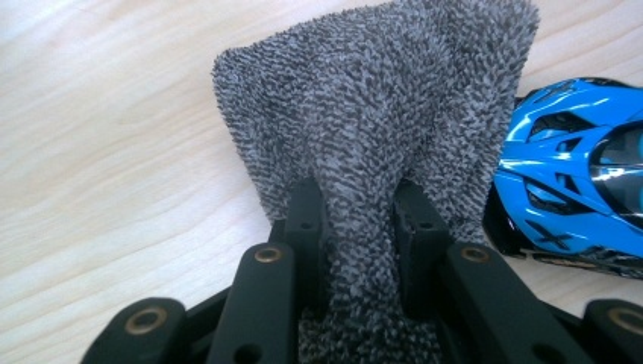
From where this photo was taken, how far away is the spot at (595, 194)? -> The spot at (595, 194) lies at roughly 11.1 centimeters from the camera.
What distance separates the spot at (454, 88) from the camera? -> Measured from the camera, the spot at (454, 88) is 9.7 centimeters away.
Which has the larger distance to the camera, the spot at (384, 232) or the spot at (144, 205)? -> Between the spot at (144, 205) and the spot at (384, 232), the one that lies farther from the camera is the spot at (144, 205).
